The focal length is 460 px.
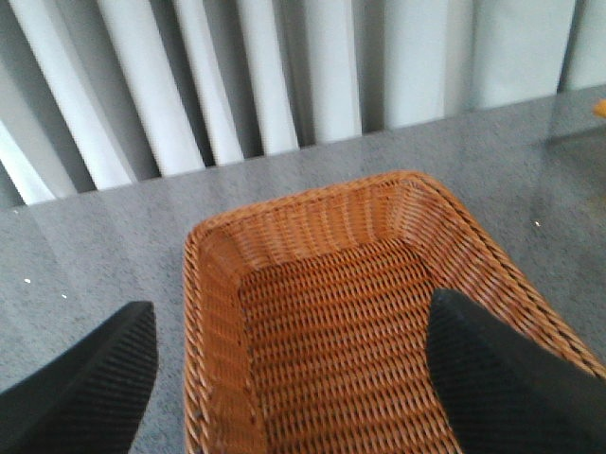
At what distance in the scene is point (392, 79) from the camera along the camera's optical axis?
0.64 metres

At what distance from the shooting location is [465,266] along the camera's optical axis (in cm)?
38.3

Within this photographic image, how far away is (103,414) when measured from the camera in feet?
0.26

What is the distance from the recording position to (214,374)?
1.043 ft

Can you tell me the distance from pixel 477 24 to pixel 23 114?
588mm

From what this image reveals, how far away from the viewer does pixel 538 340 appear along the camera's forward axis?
310 mm

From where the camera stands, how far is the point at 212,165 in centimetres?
66.6

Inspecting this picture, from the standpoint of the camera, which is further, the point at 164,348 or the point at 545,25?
the point at 545,25

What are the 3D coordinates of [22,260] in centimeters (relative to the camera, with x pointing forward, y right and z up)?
(53.8, -32.3, -6.3)

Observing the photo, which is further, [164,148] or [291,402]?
[164,148]

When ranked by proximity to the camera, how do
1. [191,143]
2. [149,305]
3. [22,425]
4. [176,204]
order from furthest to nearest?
[191,143]
[176,204]
[149,305]
[22,425]

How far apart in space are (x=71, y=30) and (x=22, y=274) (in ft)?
0.91

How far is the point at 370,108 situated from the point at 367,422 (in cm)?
45.5

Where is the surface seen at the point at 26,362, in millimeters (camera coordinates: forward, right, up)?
(419, -249, -140)

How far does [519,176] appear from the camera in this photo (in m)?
0.55

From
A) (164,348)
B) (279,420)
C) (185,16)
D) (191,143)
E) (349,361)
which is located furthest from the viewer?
(191,143)

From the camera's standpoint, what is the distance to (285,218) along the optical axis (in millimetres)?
452

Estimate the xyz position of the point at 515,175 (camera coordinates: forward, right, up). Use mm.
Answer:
(547, 248, 36)

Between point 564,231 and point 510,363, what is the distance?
17.51 inches

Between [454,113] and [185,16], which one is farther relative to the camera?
[454,113]

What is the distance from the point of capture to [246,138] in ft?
2.13

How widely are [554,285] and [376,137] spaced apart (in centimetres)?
32.4

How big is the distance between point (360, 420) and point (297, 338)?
0.08 m
